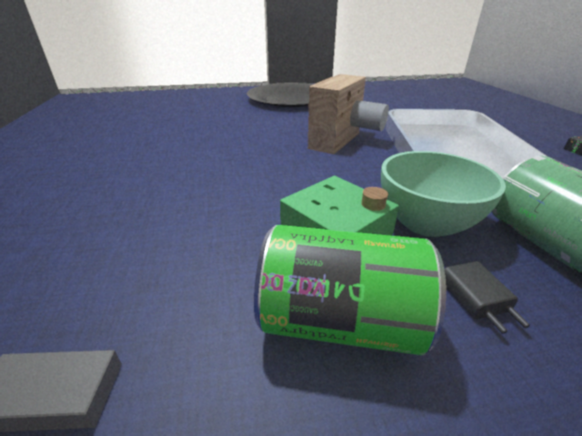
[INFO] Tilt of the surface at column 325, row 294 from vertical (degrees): 35 deg
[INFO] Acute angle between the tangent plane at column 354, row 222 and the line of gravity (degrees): 90 deg
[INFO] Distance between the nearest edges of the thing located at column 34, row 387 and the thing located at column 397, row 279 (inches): 4 inches
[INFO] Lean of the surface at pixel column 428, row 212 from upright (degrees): 11 deg
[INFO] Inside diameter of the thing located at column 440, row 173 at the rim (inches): 4 inches
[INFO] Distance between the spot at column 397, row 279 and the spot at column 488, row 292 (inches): 4 inches
